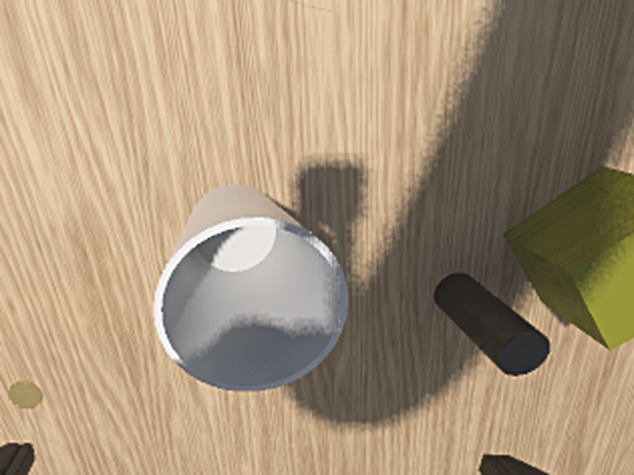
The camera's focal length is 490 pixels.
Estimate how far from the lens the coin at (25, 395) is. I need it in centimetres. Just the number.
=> 29
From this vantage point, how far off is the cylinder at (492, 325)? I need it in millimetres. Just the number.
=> 279
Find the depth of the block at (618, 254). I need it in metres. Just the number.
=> 0.28
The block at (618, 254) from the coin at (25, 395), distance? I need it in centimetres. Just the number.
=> 36
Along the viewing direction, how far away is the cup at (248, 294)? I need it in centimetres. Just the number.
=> 27
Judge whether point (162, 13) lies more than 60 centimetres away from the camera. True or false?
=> false
